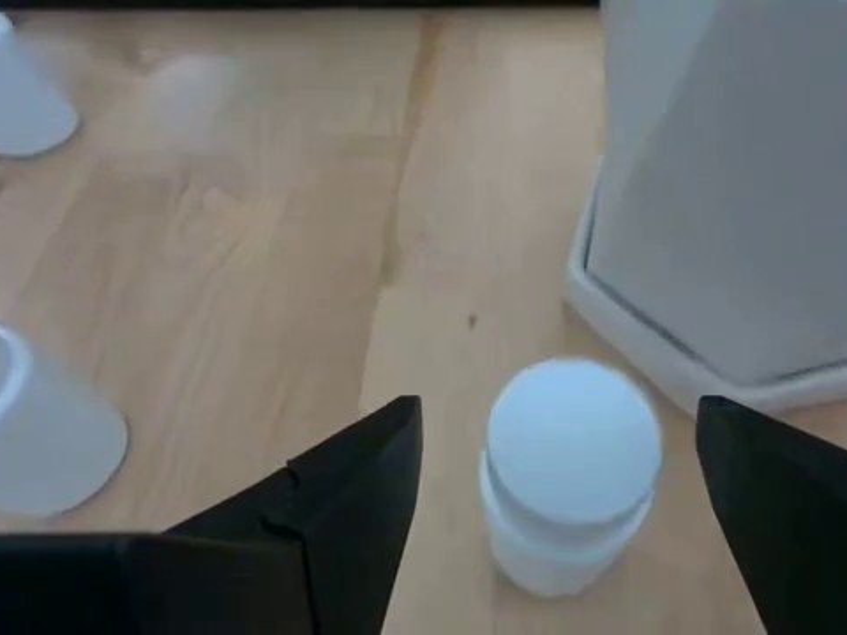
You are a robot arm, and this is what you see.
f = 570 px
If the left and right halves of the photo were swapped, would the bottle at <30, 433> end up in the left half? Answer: no
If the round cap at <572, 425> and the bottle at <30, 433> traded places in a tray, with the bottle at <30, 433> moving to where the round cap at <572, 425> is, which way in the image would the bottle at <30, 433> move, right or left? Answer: right
